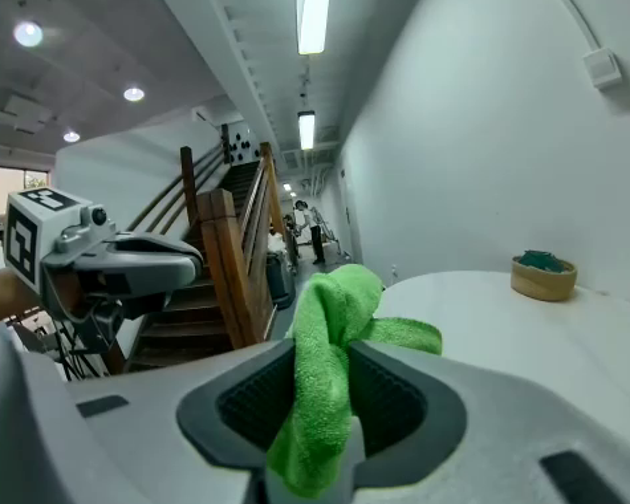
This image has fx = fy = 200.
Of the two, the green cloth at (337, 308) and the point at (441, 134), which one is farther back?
the point at (441, 134)
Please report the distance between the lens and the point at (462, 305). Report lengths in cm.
about 49.0 cm
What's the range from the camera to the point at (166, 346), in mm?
about 1549 mm
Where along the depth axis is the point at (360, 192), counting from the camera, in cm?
about 276.4 cm
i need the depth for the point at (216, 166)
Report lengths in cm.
about 408.4 cm
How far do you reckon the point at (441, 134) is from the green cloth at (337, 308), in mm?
about 1217 mm
